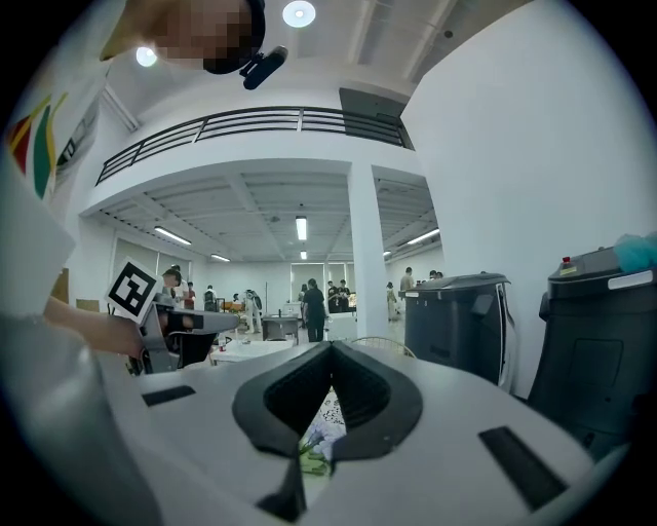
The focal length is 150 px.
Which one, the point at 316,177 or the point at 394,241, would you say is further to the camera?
the point at 394,241

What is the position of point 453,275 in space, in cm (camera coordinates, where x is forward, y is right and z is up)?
(136.2, 125.9, -11.5)

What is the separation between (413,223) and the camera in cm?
367.0

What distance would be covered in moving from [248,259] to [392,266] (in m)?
4.85

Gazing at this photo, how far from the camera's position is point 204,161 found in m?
1.24

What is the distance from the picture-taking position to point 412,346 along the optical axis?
842 mm

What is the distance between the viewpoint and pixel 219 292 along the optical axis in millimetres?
4490

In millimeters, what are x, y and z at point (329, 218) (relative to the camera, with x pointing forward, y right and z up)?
(3381, -46, 1035)

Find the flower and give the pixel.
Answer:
(315, 443)

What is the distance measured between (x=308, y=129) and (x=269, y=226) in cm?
233.0

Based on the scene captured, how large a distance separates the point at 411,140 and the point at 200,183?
3169 mm

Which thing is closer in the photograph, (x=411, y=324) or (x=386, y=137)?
(x=411, y=324)

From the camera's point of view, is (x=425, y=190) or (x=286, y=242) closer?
(x=425, y=190)

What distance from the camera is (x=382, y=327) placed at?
1224 mm

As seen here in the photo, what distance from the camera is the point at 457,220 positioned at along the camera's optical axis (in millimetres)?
1286

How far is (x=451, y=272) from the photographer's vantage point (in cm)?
138.8

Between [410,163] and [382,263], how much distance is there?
4.612 ft

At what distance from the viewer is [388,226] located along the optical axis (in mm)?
3932
